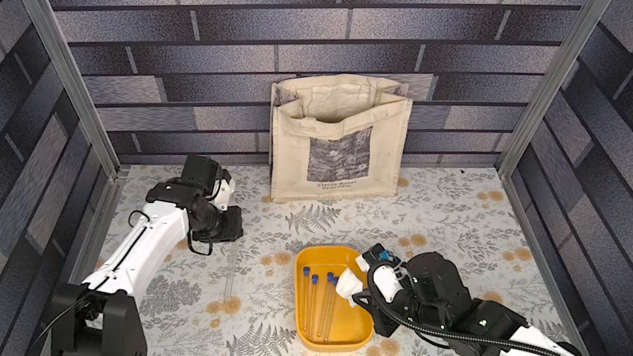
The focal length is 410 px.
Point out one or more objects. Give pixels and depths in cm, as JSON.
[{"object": "beige canvas tote bag", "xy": [331, 136], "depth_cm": 94.9}]
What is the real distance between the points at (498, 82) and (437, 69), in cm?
17.4
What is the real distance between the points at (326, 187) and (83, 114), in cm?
68.0
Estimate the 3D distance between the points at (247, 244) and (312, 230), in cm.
17.6
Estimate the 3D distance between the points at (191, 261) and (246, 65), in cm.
50.9
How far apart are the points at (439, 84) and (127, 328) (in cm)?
95.3
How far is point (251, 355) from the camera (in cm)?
88.0
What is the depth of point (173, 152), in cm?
123.7
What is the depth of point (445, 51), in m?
1.001
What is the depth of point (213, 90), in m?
1.079
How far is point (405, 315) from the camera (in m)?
0.658
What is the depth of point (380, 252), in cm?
67.3
